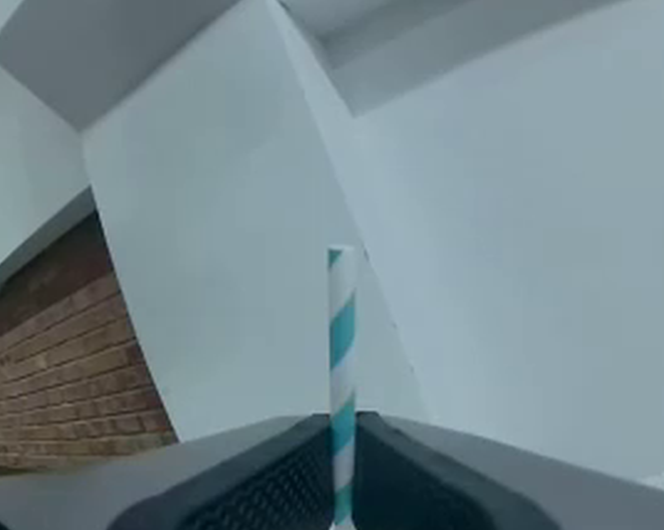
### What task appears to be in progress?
The gripper appears to be carrying or positioning the slender object held in its jaws, although the goal is not evident.

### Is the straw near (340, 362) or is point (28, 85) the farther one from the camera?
Point (28, 85).

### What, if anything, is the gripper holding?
The gripper is holding an upright striped straw between its jaws.

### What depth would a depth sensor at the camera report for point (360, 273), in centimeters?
40.4cm.

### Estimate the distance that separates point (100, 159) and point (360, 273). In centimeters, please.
46.6cm.

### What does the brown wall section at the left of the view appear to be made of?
Brick

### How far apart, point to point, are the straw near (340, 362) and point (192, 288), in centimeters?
43.8cm.

